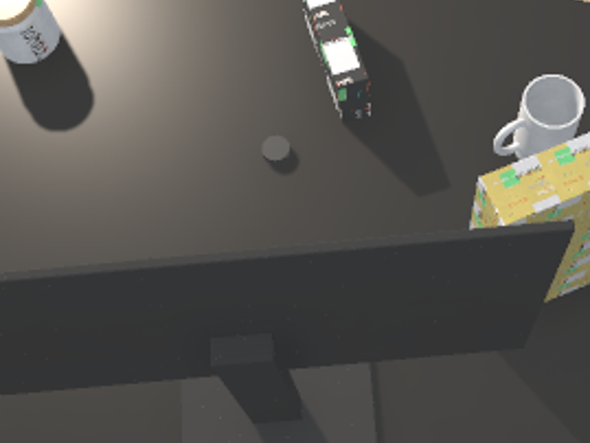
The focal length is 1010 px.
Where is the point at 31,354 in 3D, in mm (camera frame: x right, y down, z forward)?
(-233, 118, 906)

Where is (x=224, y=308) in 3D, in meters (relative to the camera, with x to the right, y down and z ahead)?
(-0.056, 0.070, 0.818)

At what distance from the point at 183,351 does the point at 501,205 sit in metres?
0.319

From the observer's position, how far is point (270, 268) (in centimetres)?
73.8

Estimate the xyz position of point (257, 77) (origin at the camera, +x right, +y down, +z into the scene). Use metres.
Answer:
(-0.048, -0.185, 1.308)

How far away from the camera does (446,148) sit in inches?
49.02

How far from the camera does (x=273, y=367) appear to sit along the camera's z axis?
900 millimetres

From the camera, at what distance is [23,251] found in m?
1.249

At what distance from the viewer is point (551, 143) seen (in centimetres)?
115.6

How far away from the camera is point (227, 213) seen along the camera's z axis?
1.241 m

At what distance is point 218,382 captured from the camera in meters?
1.152

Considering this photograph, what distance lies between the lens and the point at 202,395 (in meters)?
1.148

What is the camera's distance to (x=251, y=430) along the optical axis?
1.128 metres

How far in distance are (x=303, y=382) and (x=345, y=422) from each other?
0.065 metres
